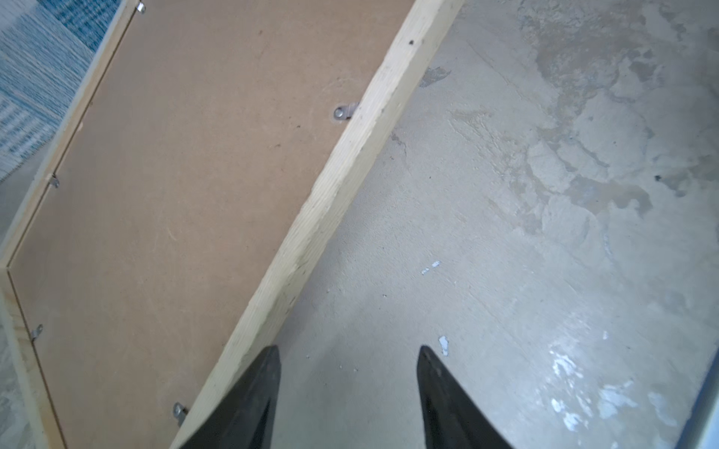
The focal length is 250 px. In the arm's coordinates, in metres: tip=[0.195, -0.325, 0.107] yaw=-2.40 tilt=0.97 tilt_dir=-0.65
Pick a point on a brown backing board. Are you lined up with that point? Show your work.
Brown backing board: pixel (206, 137)
Going straight down, the gripper lands at: (378, 360)
Gap right in the image ≈ -0.095 m
Gap up in the image ≈ 0.125 m
Image right, in the arm's axes = (cos(yaw), sin(yaw)) = (cos(-2.40), sin(-2.40)) = (-0.737, -0.675)
Image up, in the arm's axes = (-sin(yaw), cos(yaw)) = (0.675, -0.737)
Move = gap right · image right + gap up · image up = -0.095 · (-0.737, -0.675) + 0.125 · (0.675, -0.737) = (0.154, -0.028) m
New position = tip + move = (0.195, -0.325) + (0.154, -0.028) = (0.349, -0.353) m
Distance to move = √(0.154² + (-0.028)²) = 0.157 m
Lined up (within 0.02 m)? 0.157 ≥ 0.02, so no
